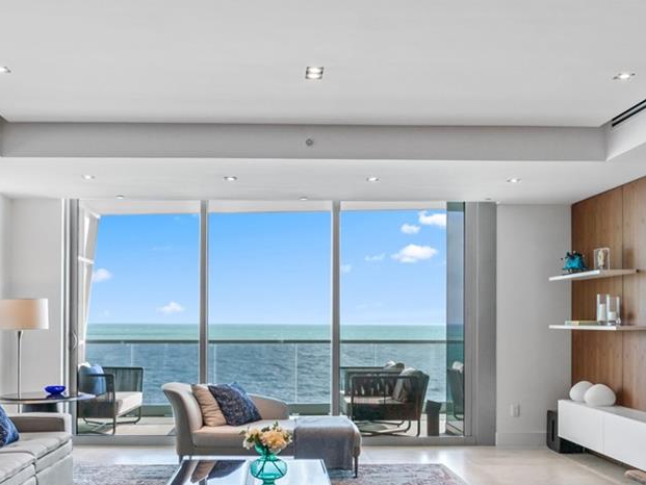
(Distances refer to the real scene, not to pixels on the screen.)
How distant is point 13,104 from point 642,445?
16.1ft

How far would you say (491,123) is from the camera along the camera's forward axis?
663 centimetres

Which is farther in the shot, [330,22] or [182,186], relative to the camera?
[182,186]

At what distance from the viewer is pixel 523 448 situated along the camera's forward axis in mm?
8683

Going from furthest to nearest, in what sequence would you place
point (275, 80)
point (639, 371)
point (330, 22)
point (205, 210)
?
point (205, 210) > point (639, 371) > point (275, 80) > point (330, 22)

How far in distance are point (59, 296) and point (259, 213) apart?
2205 millimetres

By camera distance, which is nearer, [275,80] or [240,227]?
[275,80]

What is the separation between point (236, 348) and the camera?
911 cm

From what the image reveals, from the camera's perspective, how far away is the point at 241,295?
9428 mm

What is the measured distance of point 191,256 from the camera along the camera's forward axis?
911 centimetres

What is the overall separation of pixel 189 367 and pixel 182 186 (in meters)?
2.15

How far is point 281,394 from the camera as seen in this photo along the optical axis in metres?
9.29

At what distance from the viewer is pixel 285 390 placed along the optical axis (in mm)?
9289

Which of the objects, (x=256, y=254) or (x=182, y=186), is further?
(x=256, y=254)

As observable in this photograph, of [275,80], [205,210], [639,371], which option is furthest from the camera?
[205,210]

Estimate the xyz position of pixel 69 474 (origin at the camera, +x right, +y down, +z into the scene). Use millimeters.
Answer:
(-1791, 1631, 6136)

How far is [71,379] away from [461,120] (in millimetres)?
4747

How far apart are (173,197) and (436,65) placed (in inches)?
162

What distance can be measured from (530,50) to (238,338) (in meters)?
5.16

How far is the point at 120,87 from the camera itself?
5.48m

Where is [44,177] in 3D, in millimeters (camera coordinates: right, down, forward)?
(-2287, -523, 7247)

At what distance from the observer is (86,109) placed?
607 cm

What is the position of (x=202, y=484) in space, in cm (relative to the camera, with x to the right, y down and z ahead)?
(-62, 124, 451)
